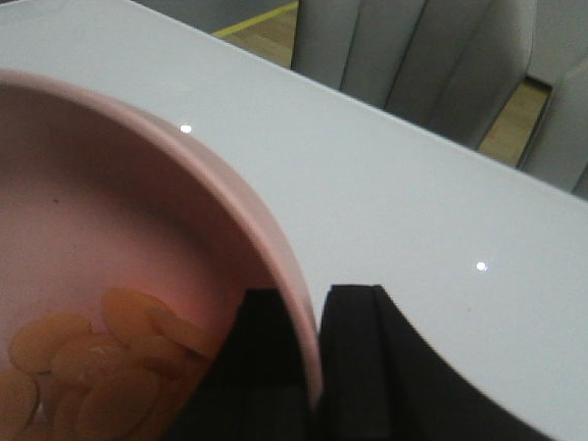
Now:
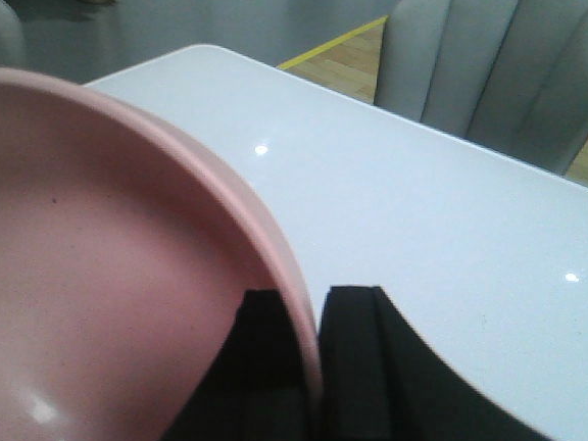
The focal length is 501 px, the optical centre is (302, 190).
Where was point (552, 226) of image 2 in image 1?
[455, 189]
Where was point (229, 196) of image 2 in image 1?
moved
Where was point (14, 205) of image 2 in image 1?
moved
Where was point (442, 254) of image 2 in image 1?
[337, 216]
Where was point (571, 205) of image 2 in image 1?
[475, 170]
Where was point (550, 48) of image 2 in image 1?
[467, 20]
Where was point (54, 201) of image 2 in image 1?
moved
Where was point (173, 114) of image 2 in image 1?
[40, 55]
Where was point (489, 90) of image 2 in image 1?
[407, 62]
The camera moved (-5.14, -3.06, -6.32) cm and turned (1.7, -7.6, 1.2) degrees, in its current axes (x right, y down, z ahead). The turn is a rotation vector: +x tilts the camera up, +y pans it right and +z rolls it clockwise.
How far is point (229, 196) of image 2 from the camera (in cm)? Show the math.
Same point in image 1: it moved, so can't triangulate
Depth by eye ≈ 9.2 cm
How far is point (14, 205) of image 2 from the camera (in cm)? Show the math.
Same point in image 1: it moved, so can't triangulate
Depth by eye ≈ 14.1 cm
